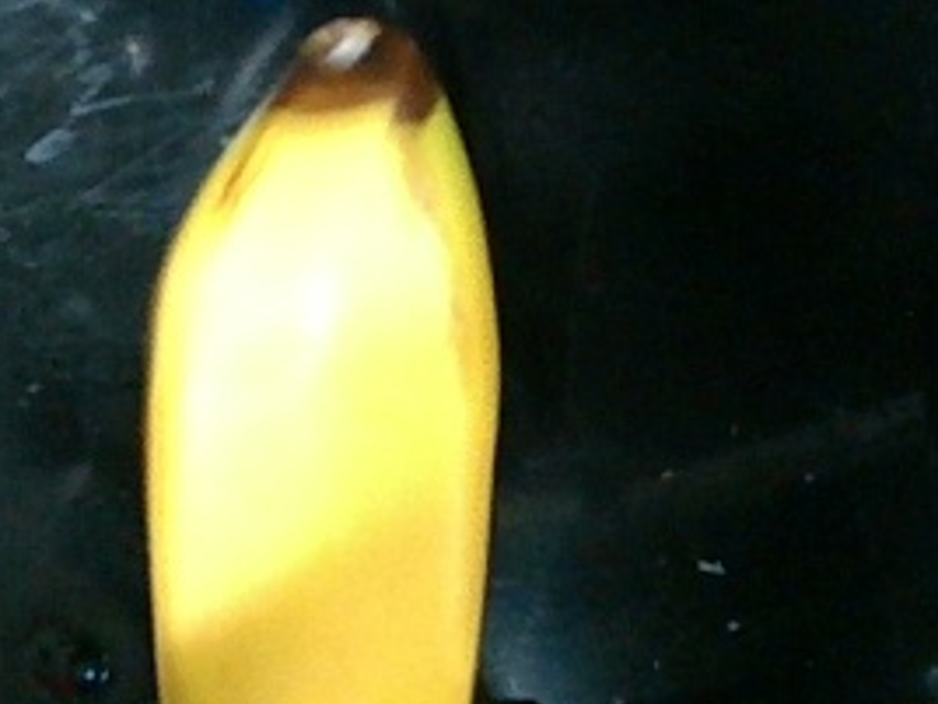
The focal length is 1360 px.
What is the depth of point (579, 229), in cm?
15.9
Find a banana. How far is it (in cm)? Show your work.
Location: (320, 394)
Endpoints: (152, 555), (484, 555)
Apparent size = 484 - 152 = 332 px
Real size ≈ 3.3 cm
Depth = focal length · real size / apparent size = 1360 · 3.3 / 332 = 13.5 cm
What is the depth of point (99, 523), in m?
0.168
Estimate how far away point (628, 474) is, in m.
0.171
